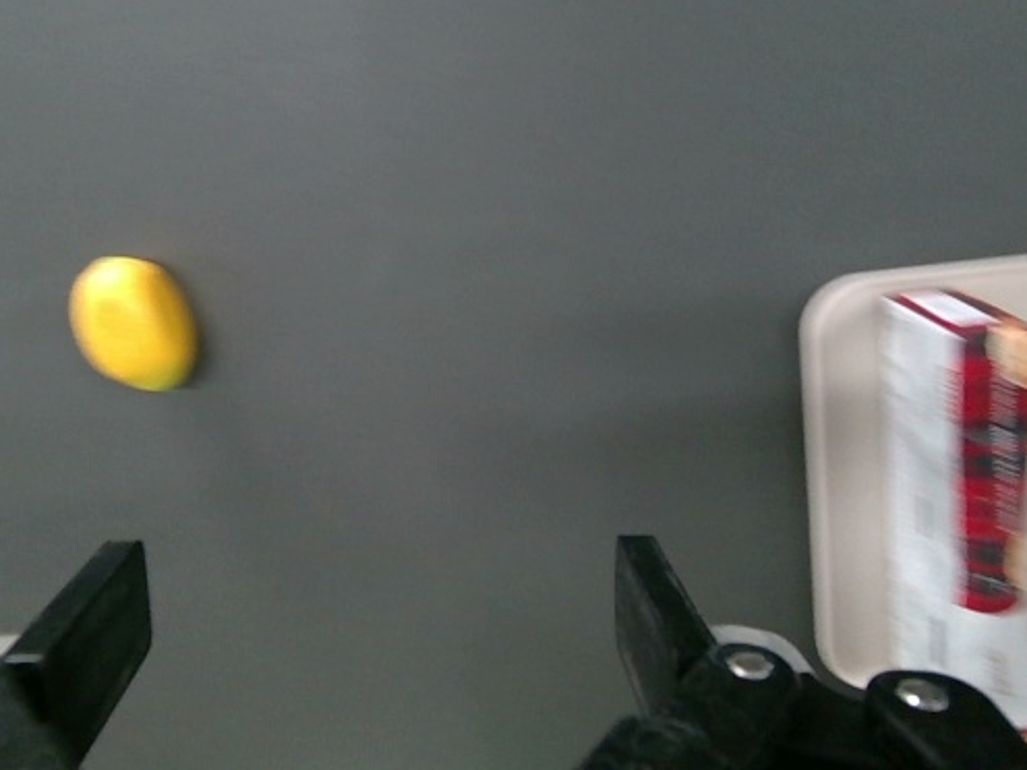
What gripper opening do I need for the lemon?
2.9 inches.
